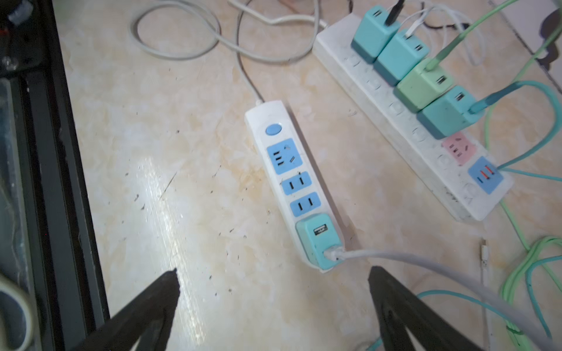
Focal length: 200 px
Which sideways direction, left or right, would not bring the gripper nearer to the USB port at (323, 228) as the camera sees it?
(A) left
(B) right
(A)

In Hebrew reading order, which of the USB port or the long power strip at (465, 198) would be read last?
(A) the USB port
(B) the long power strip
(A)

If I stand where the camera is, which way do I move my hand to go from the small white power strip at (301, 193) to the long power strip at (465, 198), left or right?
(A) right
(B) left
(A)

To line the free pink socket up horizontally with the small white power strip at (301, 193) in the image, which way should it slide, left or right?
(A) left
(B) right
(A)

Going to the free pink socket and then back again, does the gripper move leftward first, in the camera's view?
(A) no
(B) yes
(A)

